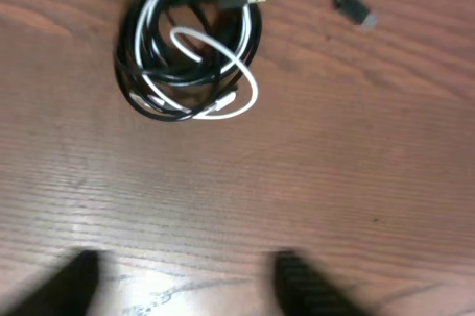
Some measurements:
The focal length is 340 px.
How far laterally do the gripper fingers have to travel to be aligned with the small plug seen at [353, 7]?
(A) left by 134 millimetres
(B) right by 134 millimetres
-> B
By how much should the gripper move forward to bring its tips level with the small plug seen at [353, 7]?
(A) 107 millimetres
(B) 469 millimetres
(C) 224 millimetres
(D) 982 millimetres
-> C
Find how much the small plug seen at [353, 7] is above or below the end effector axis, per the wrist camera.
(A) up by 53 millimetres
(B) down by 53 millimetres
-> A
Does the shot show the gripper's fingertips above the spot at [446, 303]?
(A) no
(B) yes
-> B
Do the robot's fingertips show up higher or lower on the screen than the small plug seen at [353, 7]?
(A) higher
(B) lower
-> B
